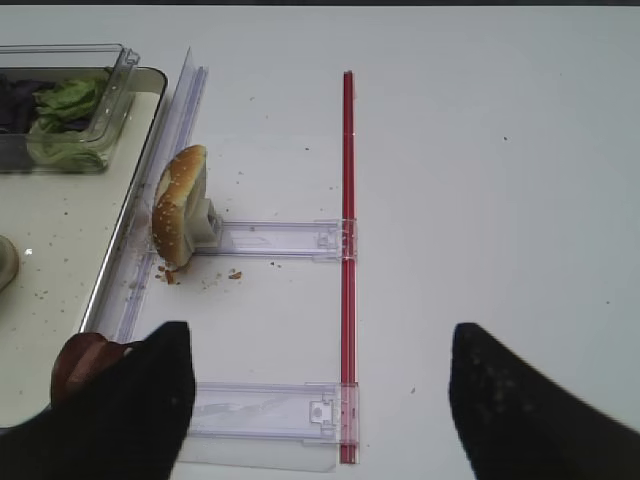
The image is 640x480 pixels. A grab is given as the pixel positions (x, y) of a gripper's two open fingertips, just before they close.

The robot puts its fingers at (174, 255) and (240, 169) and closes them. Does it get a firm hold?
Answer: No

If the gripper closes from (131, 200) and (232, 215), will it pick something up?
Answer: Yes

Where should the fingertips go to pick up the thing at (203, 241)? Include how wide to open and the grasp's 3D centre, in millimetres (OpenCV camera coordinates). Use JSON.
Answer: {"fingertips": [[147, 201], [220, 205]], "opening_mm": 55, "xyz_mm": [-104, -16, 366]}

